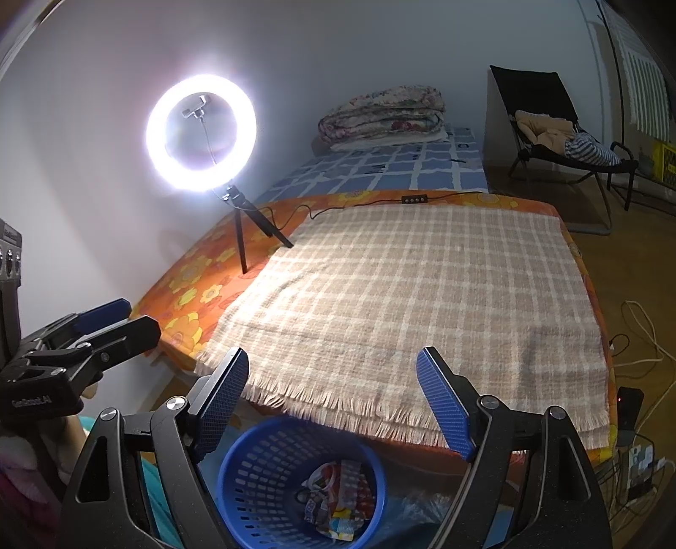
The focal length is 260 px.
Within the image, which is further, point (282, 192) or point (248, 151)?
point (282, 192)

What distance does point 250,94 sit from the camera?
3.406ft

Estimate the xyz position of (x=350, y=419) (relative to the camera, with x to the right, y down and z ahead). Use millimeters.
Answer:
(21, 166, 281)

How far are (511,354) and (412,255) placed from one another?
26.0 centimetres

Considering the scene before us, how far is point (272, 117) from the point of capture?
1198mm

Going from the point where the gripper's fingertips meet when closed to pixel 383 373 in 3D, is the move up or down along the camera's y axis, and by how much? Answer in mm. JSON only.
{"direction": "down", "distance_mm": 83}

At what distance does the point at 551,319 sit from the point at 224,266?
0.737 metres

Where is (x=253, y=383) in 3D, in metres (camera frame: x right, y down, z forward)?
(-0.117, 0.153, 0.353)

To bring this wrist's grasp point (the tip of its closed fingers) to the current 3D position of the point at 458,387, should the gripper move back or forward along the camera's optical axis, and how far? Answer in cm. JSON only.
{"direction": "back", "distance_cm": 4.6}

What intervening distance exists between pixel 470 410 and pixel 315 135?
1772mm

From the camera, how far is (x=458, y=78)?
1190 mm

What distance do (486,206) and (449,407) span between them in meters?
0.633

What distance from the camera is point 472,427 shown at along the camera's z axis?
0.065 meters

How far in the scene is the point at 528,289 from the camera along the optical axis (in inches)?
13.17

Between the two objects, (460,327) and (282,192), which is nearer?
(460,327)

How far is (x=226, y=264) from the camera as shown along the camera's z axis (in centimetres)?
67.3

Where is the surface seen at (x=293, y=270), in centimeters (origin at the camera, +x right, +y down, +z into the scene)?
(-8.2, -2.0, 53.3)

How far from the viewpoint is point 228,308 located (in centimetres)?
48.9

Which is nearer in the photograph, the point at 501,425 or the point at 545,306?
the point at 501,425

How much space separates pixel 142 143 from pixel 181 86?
0.478m

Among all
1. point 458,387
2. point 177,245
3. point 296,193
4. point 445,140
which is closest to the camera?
point 458,387

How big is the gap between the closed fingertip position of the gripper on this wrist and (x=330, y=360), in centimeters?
23.6

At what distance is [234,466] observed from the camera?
313mm

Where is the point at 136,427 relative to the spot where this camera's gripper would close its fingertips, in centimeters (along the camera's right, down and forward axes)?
(-6.6, 1.2, -7.2)

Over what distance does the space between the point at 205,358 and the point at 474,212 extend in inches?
24.97

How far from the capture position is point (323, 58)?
140.4 centimetres

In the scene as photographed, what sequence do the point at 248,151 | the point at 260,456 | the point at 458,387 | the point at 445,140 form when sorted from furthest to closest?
the point at 445,140, the point at 248,151, the point at 260,456, the point at 458,387
